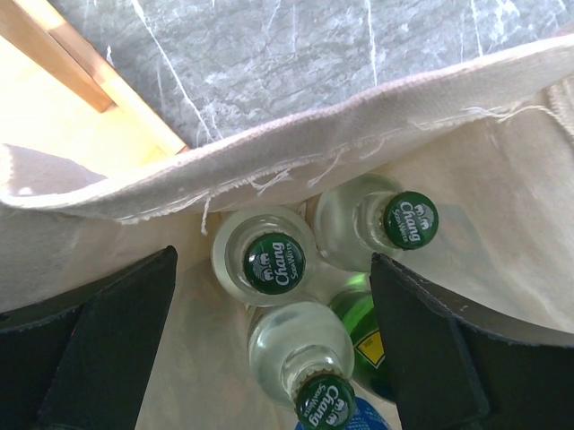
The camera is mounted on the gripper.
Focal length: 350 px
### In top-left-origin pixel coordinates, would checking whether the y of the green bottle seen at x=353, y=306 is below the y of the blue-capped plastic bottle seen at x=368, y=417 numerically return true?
Yes

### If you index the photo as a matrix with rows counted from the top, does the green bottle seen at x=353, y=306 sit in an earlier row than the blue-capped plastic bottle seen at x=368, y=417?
Yes

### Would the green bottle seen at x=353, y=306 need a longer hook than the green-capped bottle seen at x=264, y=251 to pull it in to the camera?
Yes

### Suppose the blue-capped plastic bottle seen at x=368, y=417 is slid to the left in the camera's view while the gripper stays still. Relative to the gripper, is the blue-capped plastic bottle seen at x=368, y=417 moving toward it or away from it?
Toward it

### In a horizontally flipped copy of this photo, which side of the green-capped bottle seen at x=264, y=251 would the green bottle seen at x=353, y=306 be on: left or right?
Left

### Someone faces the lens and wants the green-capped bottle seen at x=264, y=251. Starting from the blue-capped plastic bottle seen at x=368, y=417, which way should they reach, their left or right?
Right

